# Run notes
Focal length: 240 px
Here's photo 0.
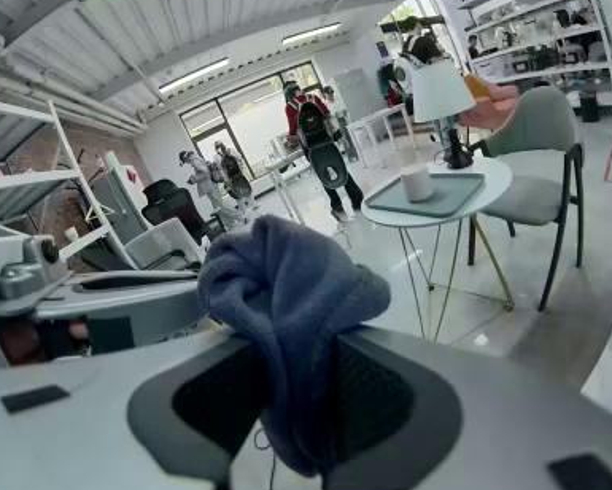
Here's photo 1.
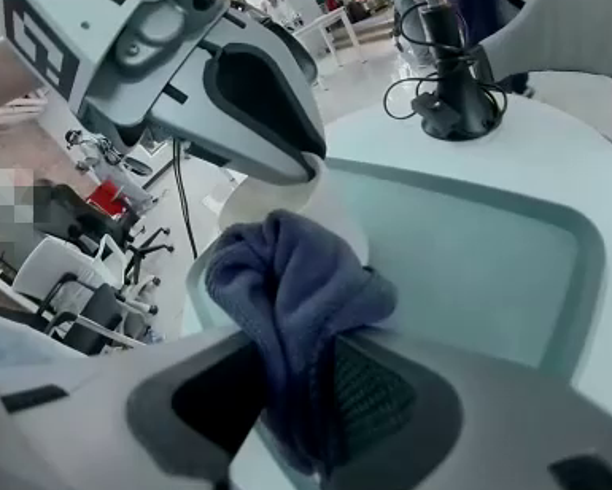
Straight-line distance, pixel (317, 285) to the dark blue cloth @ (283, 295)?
About 1.4 cm apart.
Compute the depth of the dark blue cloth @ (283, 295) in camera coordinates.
Maybe 9.9 cm.
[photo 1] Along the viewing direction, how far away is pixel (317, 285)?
The camera is 10.1 cm from pixel (317, 285).
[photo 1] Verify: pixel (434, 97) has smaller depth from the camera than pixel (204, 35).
no
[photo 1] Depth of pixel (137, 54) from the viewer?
That's 6.9 cm.
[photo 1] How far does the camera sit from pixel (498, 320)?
Approximately 12.7 cm.
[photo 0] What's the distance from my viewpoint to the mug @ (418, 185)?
Roughly 62.4 cm from the viewpoint.
